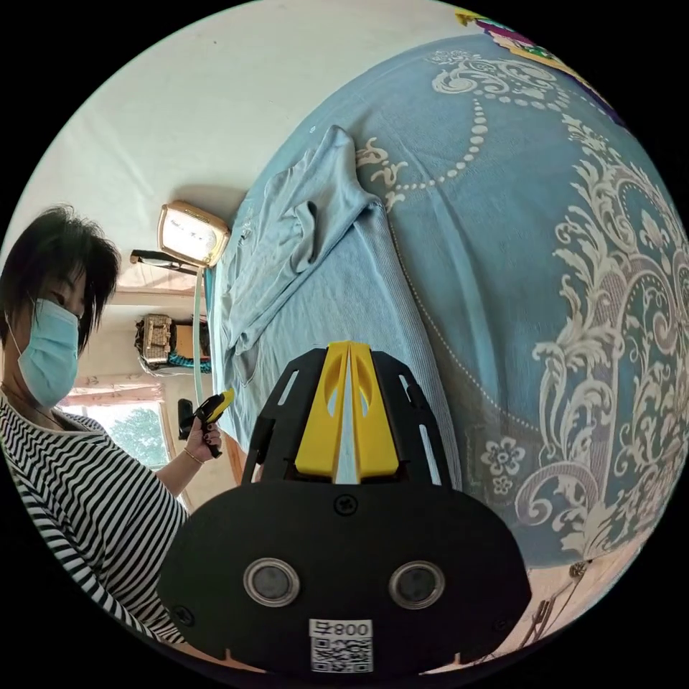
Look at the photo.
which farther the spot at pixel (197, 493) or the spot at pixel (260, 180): The spot at pixel (197, 493).
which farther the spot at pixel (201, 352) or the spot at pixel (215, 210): The spot at pixel (201, 352).
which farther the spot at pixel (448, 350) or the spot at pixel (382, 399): The spot at pixel (448, 350).
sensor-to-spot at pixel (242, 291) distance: 503 millimetres.
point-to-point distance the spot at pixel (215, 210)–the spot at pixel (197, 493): 3628 millimetres.
